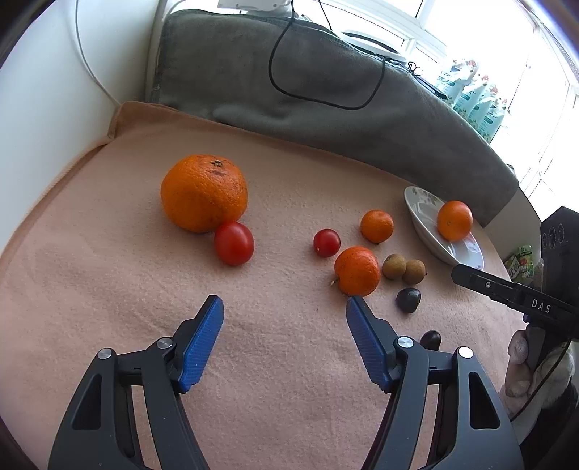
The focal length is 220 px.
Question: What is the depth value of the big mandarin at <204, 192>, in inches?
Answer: From the viewpoint of this photo, the big mandarin at <204, 192> is 5.8 inches away.

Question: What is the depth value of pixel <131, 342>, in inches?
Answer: From the viewpoint of this photo, pixel <131, 342> is 3.9 inches away.

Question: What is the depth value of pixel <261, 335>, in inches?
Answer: From the viewpoint of this photo, pixel <261, 335> is 5.3 inches away.

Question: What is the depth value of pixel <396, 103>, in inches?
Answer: From the viewpoint of this photo, pixel <396, 103> is 10.1 inches away.

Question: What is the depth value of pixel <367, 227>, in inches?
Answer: From the viewpoint of this photo, pixel <367, 227> is 8.9 inches away.

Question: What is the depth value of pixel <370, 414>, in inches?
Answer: From the viewpoint of this photo, pixel <370, 414> is 4.3 inches away.

